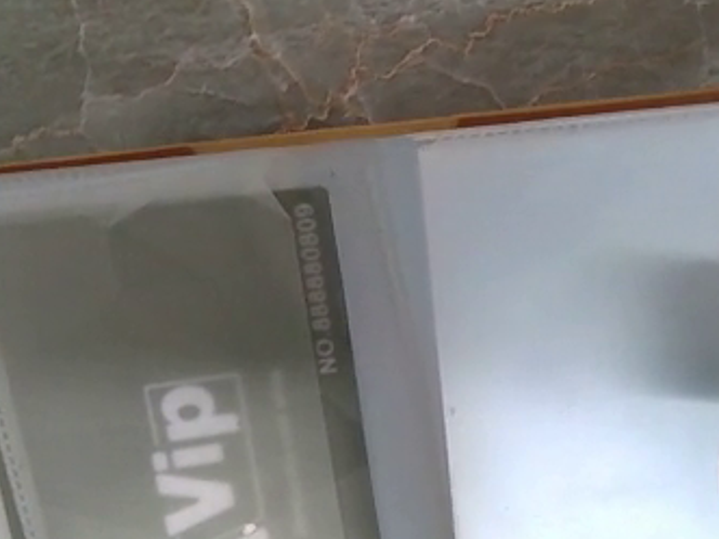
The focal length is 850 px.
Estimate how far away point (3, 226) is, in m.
0.12
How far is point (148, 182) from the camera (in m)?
0.12
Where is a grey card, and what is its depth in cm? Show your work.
Position in the image: (161, 345)
Edge pixels: (4, 472), (360, 417)
Apparent size = sqrt((360 - 4)^2 + (472 - 417)^2) = 360 px
Physical size: about 5.7 cm
Depth = focal length * physical size / apparent size = 850 * 5.7 / 360 = 13.5 cm
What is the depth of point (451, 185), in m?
0.13
